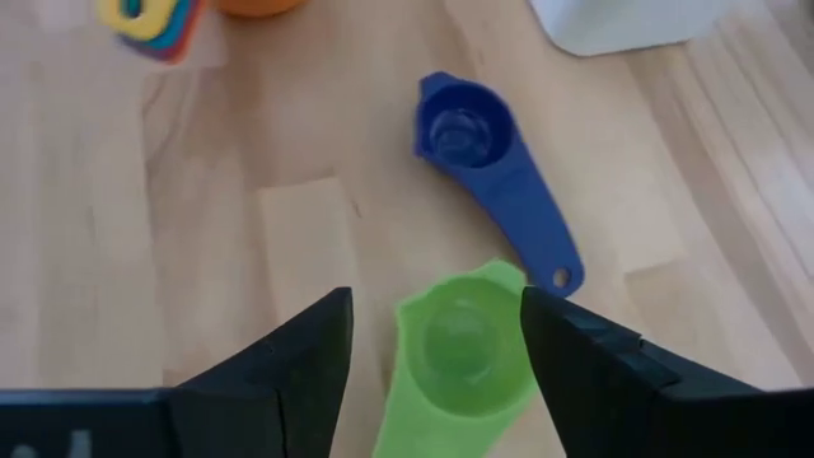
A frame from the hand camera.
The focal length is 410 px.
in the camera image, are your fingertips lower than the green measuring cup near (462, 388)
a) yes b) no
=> b)
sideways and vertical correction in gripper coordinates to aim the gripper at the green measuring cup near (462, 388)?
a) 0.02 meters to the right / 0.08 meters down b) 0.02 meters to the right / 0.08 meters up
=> a)
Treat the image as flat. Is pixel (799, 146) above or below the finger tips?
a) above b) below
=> a)
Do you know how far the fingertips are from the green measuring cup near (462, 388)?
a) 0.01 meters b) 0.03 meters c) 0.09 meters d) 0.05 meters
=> c)
